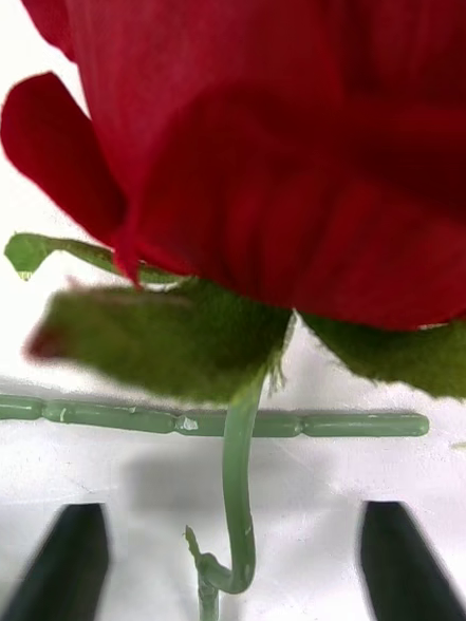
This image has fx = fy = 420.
Could you check if pixel x=52, y=419 is closer to the camera than 0.053 m?
No.
Could you check if pixel x=443, y=560 is closer to the camera than 0.05 m?
No.
Could you check if pixel x=124, y=455 is closer to the camera than 0.049 m?
No.
Could you check if pixel x=18, y=70 is closer to the camera than 0.054 m?
No.
Could you check if pixel x=308, y=435 is closer to the camera than 0.07 m?
No.
